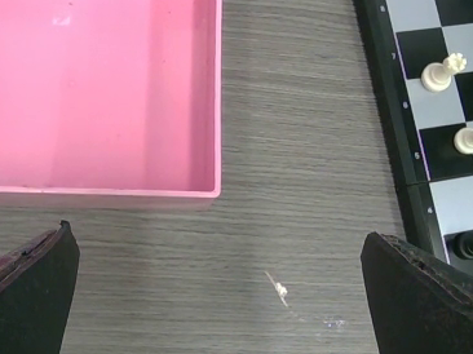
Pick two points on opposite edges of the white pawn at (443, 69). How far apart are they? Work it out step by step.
Physical span ≈ 2.7 cm
Opposite edges: (425, 88), (459, 54)
Apparent span = √((459 − 425)² + (88 − 54)²) = 48 px
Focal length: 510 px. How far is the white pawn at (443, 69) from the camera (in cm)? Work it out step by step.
Depth = focal length × physical span ÷ apparent span = 510 × 2.7 ÷ 48 = 28.7 cm
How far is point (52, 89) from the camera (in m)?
0.295
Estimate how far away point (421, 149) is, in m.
0.300
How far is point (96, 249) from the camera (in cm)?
28.5
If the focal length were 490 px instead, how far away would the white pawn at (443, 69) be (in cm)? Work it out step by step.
Depth = focal length × physical span ÷ apparent span = 490 × 2.7 ÷ 48 = 27.6 cm
